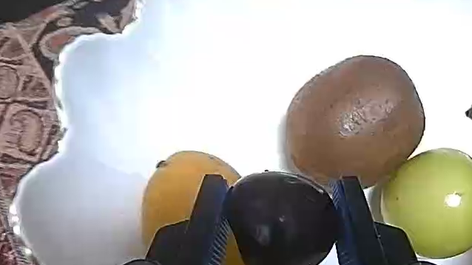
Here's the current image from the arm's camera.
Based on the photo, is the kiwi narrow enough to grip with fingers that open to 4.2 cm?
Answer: no
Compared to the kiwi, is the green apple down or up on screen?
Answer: down
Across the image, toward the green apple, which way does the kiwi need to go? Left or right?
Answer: right
